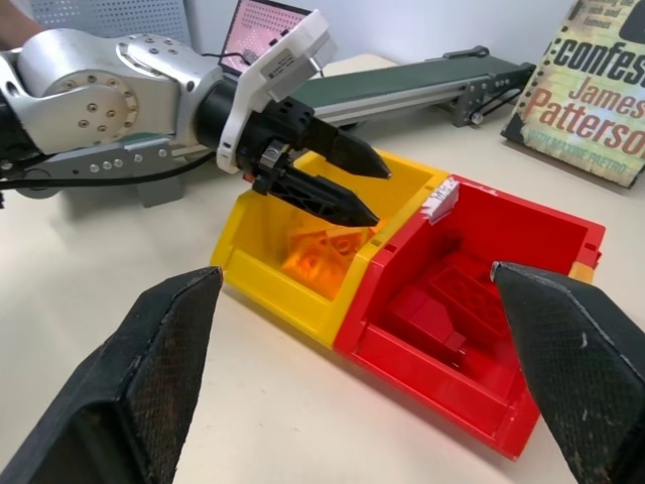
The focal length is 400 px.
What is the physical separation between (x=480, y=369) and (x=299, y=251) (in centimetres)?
16.9

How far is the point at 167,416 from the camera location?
0.07 m

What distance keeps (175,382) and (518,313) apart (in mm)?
75

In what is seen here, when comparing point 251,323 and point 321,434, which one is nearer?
point 321,434

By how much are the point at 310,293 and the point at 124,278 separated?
17.9cm

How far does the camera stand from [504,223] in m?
0.32

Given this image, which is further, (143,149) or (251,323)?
(143,149)

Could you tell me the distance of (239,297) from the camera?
0.33 metres

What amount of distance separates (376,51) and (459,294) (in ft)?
2.44

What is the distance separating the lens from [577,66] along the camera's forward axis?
486 mm

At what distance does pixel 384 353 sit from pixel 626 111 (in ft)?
1.42

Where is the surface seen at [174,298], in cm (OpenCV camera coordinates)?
(-2.8, 1.1, 7.6)

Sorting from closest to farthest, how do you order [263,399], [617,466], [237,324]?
[617,466] < [263,399] < [237,324]

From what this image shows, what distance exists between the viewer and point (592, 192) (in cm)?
46.5

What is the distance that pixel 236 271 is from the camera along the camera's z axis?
0.30m

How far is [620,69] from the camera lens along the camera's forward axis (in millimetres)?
458

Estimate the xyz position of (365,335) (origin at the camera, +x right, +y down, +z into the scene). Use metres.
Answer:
(0.030, 0.060, 0.254)

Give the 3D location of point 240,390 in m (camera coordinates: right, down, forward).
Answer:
(-0.053, 0.101, 0.267)

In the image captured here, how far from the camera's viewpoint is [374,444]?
9.57 inches

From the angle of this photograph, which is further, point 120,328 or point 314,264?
point 314,264

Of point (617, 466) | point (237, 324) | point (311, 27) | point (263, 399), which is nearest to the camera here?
point (617, 466)

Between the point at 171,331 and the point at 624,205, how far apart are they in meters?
0.53

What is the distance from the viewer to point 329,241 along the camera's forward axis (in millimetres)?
334
